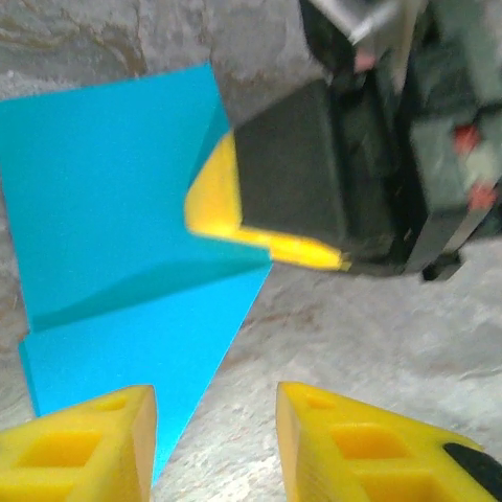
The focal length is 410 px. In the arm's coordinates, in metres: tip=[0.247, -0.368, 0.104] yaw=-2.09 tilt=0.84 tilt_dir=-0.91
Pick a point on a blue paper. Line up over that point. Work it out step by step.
Blue paper: pixel (99, 162)
Spot straight below the gripper: (131, 395)
Gap right in the image ≈ -0.023 m
Gap up in the image ≈ 0.095 m
Image right, in the arm's axes = (cos(yaw), sin(yaw)) = (cos(-2.09), sin(-2.09)) = (-0.496, -0.868)
Image up, in the arm's axes = (-sin(yaw), cos(yaw)) = (0.868, -0.496)
Move = gap right × image right + gap up × image up = -0.023 × (-0.496, -0.868) + 0.095 × (0.868, -0.496) = (0.094, -0.027) m
New position = tip + move = (0.247, -0.368) + (0.094, -0.027) = (0.341, -0.395) m
Length of the move = √(0.094² + (-0.027)²) = 0.098 m
Already lined up (within 0.02 m)? 0.098 ≥ 0.02, so no
